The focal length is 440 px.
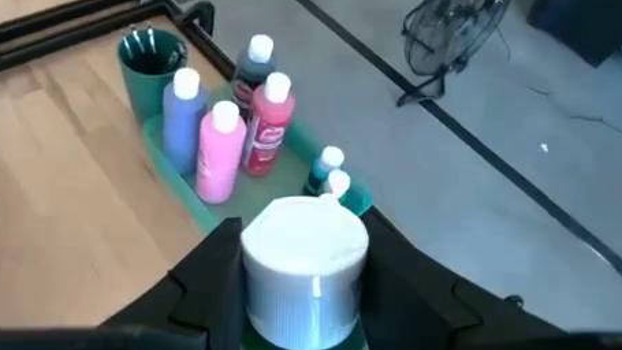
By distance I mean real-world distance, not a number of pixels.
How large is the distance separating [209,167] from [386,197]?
4.115 ft

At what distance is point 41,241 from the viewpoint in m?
0.487

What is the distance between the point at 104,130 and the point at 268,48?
26.0cm

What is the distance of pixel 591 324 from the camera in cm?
164.1

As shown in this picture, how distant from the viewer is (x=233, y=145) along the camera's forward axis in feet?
1.550

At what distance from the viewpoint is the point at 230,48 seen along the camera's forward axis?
1916 mm

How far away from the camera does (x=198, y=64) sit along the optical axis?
0.696 m

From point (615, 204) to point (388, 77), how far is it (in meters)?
1.074

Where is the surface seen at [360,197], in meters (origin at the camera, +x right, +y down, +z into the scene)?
(0.059, 0.028, 0.565)

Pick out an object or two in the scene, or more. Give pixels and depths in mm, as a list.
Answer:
- green paint bottle (301, 319): 89 mm

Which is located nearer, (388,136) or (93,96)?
(93,96)

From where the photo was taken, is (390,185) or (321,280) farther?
(390,185)

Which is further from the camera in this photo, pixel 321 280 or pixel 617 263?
pixel 617 263

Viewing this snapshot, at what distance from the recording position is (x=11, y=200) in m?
0.502

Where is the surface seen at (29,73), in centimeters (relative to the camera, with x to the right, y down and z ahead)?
(-41.3, -15.0, 60.4)

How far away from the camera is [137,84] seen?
52.0cm

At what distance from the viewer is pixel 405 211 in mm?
1683

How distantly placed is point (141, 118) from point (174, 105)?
0.139m
